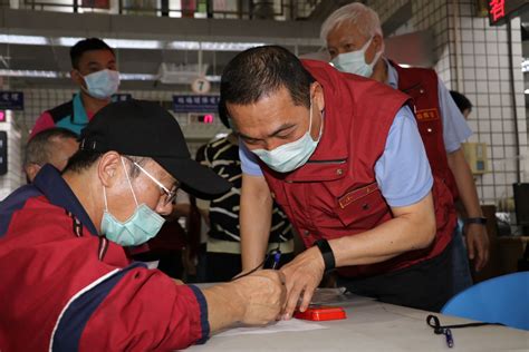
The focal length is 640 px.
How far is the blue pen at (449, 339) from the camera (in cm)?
126.4
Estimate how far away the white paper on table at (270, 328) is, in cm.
151.1
